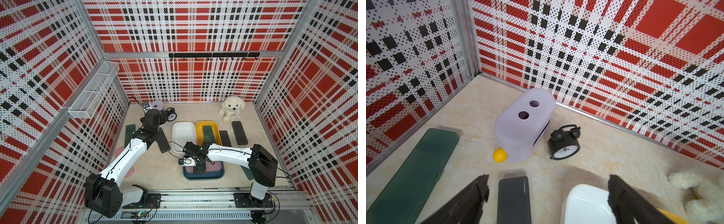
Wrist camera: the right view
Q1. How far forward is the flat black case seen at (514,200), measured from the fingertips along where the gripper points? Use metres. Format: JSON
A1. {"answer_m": 0.101}

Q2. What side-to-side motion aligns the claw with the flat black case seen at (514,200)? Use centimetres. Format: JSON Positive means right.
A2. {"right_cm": -7.1}

